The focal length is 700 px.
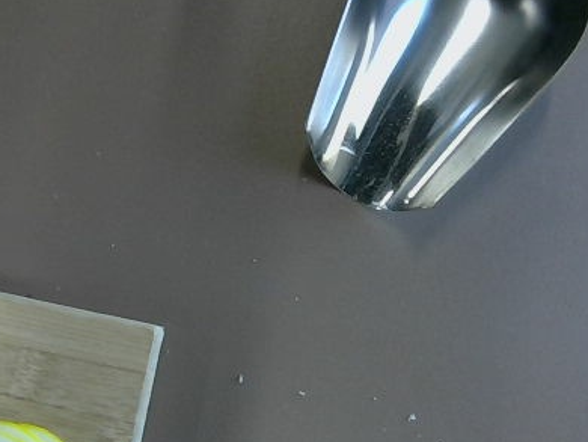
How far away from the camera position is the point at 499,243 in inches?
12.67

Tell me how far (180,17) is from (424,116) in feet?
0.41

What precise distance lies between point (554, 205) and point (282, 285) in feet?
0.43

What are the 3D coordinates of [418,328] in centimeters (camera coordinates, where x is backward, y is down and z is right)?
(-31.9, 4.9, 5.7)

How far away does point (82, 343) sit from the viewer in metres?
0.31

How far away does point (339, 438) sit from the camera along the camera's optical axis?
31.5 centimetres

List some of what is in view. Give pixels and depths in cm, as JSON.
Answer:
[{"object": "metal scoop", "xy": [457, 41], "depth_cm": 30.7}]

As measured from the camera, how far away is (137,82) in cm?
33.3

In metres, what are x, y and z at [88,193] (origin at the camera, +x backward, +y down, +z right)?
(-0.328, -0.013, -0.097)

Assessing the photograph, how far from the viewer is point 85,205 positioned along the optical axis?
0.33 metres

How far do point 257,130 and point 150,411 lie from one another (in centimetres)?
13.9

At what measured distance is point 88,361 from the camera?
1.006 feet

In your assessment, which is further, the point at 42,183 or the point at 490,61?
the point at 42,183

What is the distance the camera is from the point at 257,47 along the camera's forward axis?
33.3 cm

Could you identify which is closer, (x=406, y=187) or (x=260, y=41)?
(x=406, y=187)

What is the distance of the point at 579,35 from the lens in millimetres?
292

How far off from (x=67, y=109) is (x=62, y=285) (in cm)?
8.4
